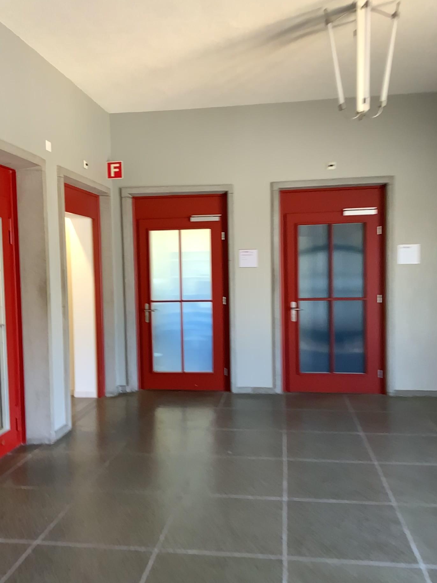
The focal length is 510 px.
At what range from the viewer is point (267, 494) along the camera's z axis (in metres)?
3.35

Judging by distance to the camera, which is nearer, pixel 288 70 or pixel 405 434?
pixel 405 434

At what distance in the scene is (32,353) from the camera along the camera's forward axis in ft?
14.4

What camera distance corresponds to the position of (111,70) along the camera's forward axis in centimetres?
478

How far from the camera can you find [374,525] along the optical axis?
116 inches

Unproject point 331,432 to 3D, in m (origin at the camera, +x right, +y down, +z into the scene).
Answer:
(0.99, 1.24, 4.50)

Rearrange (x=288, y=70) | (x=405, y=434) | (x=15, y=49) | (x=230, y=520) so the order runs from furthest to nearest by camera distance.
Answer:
(x=288, y=70) → (x=405, y=434) → (x=15, y=49) → (x=230, y=520)

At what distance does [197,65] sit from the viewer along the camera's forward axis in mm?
4631

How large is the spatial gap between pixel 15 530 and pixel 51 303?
199 centimetres

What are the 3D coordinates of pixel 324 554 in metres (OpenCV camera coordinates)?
(0.55, 1.37, 2.67)

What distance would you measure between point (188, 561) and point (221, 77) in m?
4.20

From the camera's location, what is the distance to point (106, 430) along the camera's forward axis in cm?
471

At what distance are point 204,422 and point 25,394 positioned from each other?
1645mm

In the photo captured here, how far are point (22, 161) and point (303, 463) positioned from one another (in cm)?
326

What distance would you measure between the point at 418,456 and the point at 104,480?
2.37 meters

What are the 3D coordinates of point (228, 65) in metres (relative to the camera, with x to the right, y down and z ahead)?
(0.09, -2.06, 4.65)

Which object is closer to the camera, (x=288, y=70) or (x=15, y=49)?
(x=15, y=49)

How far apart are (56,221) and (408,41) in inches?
131

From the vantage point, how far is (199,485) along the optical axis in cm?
352

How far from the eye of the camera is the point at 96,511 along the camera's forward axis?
316 centimetres

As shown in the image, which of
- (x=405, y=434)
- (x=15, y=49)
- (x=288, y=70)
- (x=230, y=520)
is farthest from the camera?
(x=288, y=70)

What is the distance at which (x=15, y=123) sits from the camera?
153 inches
